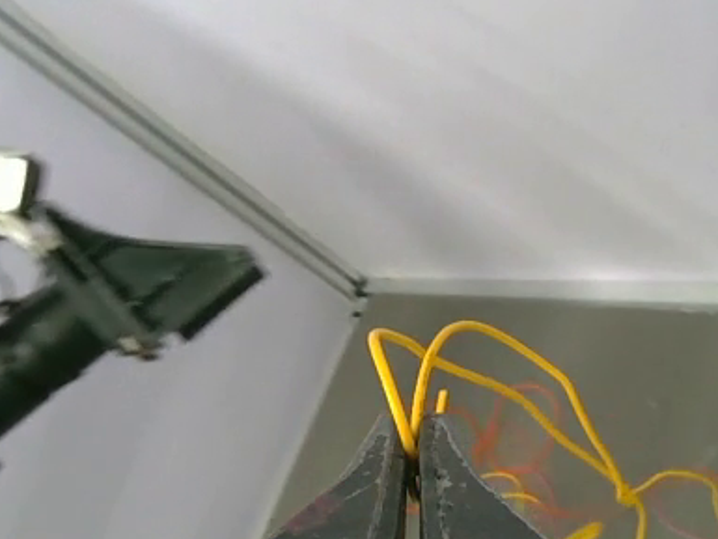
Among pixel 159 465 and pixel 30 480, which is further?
pixel 159 465

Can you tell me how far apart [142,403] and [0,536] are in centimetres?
19.1

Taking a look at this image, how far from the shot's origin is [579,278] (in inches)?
29.21

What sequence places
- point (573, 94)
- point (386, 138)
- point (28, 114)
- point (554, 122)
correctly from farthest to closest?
point (28, 114), point (386, 138), point (554, 122), point (573, 94)

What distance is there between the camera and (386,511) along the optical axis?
91 mm

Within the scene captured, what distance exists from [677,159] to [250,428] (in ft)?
2.049

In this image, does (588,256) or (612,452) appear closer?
(612,452)

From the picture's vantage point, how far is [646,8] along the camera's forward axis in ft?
1.387

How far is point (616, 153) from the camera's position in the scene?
549 mm

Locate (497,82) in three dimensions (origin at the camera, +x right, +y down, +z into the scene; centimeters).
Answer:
(10.2, -13.6, 53.9)

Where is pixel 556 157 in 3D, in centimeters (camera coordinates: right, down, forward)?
(16.0, -9.0, 58.7)

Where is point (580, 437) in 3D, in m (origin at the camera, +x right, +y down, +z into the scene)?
(0.198, 0.150, 0.628)

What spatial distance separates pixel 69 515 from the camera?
79.8 centimetres

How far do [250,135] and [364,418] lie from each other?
13.19 inches

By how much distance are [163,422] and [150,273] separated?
465 millimetres

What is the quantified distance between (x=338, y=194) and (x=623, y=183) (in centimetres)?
34.0

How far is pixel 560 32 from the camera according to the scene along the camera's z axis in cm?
47.0

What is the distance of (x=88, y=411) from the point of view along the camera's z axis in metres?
0.811

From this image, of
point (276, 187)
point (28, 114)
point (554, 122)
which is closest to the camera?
point (554, 122)

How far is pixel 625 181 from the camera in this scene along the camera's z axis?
22.58 inches

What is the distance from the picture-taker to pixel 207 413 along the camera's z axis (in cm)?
90.0

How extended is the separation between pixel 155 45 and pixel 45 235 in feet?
1.051

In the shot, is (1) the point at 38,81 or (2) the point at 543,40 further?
(1) the point at 38,81
